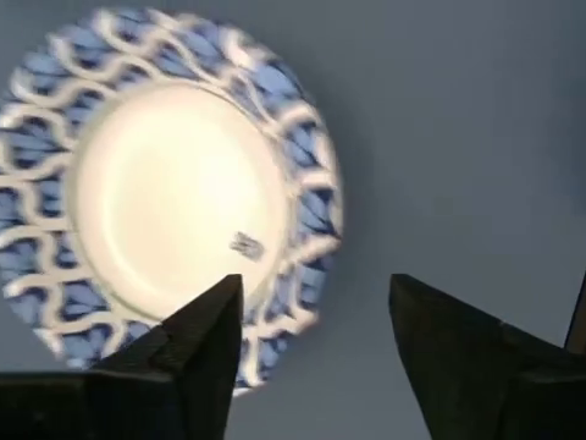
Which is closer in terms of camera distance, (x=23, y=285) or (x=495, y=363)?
(x=495, y=363)

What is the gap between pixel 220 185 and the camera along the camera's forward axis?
7.11 inches

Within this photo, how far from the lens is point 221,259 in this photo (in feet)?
0.604

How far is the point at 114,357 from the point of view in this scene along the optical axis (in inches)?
2.47

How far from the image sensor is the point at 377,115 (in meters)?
0.178

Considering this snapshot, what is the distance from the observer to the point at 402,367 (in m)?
0.188

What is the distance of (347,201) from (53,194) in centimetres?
13.9

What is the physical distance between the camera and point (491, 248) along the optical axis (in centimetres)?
17.4

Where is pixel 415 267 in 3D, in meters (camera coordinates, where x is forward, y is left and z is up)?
(0.181, -0.056, -0.021)

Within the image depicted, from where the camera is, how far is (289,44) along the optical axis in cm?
18.2

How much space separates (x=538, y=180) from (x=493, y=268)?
0.135ft

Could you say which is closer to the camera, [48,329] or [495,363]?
[495,363]

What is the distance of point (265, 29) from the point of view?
0.184 m

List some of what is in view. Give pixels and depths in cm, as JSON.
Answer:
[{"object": "blue-and-white patterned bowl", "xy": [155, 208], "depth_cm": 18.8}]

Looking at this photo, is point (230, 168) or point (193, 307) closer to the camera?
point (193, 307)

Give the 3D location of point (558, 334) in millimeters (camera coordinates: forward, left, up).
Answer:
(171, -114, -49)

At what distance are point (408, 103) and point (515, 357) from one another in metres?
0.134

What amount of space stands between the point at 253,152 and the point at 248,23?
0.063m
